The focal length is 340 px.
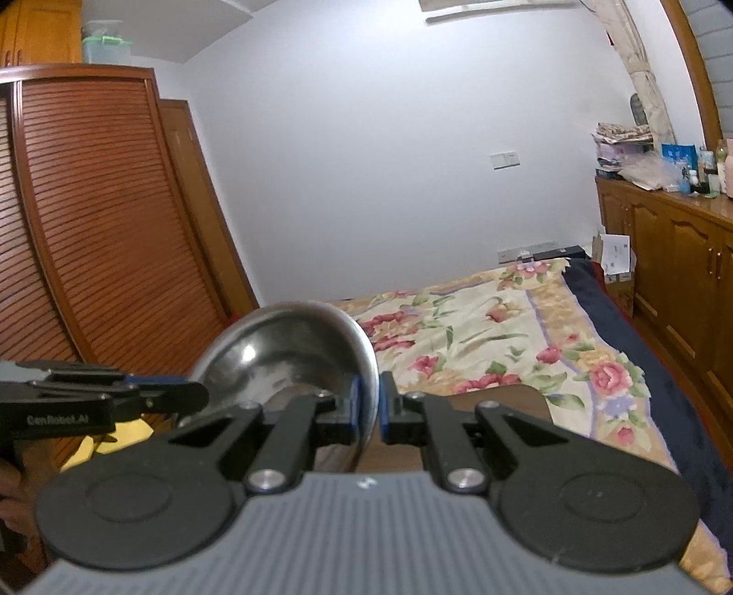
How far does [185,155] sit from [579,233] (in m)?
2.624

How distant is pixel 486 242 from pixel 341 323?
2000 mm

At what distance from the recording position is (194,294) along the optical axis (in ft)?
4.206

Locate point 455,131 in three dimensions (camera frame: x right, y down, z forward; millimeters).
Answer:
(496, -995, 1753)

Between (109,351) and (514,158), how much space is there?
7.082 ft

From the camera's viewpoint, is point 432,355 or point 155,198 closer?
point 432,355

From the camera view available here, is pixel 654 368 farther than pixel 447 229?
No

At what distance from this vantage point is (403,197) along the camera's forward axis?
1980 mm

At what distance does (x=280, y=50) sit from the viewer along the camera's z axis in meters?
1.694

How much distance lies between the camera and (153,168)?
1.101 metres

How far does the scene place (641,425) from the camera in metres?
0.485

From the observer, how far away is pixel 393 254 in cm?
214.0

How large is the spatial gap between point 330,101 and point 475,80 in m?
0.880

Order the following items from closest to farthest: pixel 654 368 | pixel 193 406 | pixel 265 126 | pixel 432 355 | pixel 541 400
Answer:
pixel 193 406 → pixel 541 400 → pixel 654 368 → pixel 432 355 → pixel 265 126

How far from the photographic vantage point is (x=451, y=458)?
6.7cm

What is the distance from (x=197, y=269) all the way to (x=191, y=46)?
1.770 m

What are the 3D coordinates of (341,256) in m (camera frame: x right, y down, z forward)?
(-0.188, -0.303, 2.214)

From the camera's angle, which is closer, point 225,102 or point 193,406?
point 193,406

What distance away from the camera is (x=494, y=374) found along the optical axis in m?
0.832

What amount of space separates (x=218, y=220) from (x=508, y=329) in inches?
78.73

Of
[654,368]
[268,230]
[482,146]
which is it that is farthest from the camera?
[268,230]

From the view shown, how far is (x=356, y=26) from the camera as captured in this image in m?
1.563

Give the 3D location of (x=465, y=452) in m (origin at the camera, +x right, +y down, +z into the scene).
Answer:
(0.021, 0.033, 0.068)
